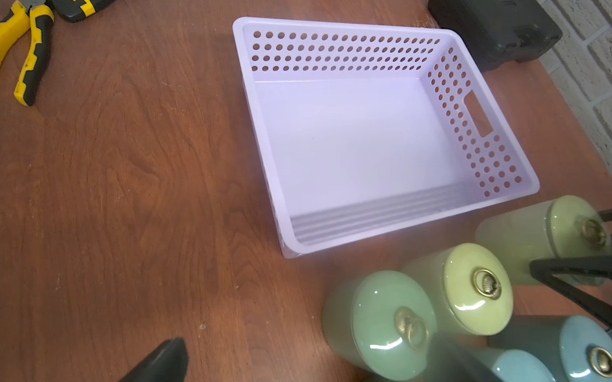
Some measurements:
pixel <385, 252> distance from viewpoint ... 32.4cm
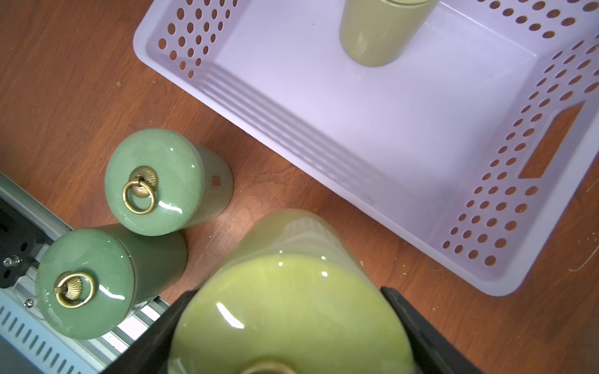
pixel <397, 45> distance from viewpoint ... 19.8cm
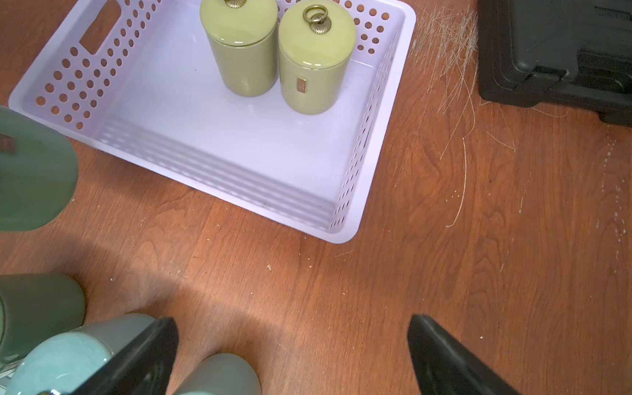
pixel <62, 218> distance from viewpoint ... 25.3cm
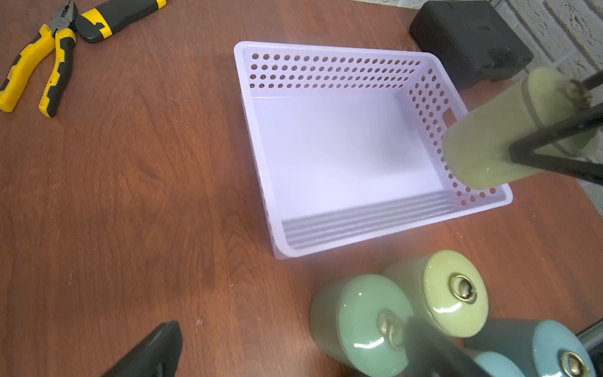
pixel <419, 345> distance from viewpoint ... 8.5cm
